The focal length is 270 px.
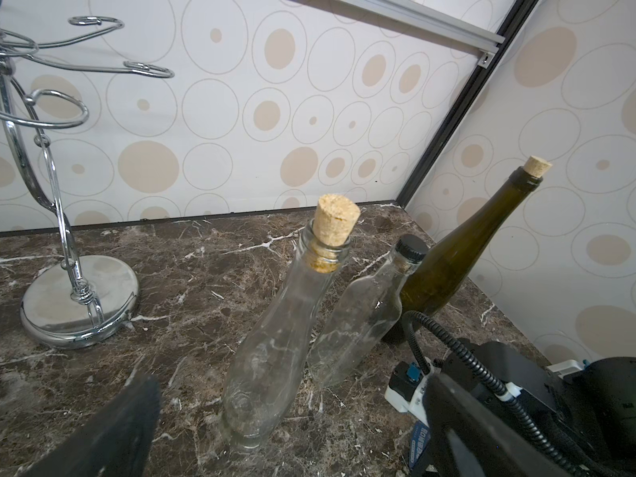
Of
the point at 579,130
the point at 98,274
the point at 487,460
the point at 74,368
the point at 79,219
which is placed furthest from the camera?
the point at 579,130

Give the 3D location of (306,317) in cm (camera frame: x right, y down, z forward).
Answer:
(-0.9, 4.9, 17.9)

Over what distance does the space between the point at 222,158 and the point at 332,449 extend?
0.514 meters

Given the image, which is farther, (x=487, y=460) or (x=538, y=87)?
(x=538, y=87)

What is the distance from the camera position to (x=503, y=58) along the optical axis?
0.696m

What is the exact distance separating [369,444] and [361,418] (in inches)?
1.19

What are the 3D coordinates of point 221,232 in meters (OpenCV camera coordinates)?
(-0.213, -0.013, 0.561)

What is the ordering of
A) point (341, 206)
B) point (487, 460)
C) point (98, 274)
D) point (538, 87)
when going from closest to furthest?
point (487, 460) < point (341, 206) < point (98, 274) < point (538, 87)

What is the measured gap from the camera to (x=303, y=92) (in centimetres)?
54.2

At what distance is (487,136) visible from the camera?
0.744 metres

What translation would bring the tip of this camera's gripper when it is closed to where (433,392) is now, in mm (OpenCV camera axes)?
(48, -1, 0)

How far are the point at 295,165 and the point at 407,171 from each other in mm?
408

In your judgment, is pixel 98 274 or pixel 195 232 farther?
pixel 195 232

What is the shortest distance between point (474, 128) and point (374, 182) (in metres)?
0.283

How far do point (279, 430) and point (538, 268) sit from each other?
26.74 inches

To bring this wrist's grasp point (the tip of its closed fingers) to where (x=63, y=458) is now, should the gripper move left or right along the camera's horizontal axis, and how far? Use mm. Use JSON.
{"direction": "left", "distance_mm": 48}

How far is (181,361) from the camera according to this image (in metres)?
0.367

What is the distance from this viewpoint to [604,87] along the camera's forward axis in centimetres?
57.4

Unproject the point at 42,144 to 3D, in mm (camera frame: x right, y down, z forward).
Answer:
(-295, -95, 254)

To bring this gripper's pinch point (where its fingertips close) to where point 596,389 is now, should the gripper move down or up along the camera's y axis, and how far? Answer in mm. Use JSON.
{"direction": "down", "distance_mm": 69}

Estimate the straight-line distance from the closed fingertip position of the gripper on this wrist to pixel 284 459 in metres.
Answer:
0.323

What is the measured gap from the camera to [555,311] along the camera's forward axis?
671 mm

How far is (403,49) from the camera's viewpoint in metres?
0.588

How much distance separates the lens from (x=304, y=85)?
0.535 m

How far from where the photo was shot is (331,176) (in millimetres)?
739

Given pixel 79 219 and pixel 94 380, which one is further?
pixel 79 219

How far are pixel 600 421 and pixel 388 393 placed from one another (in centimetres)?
18.8
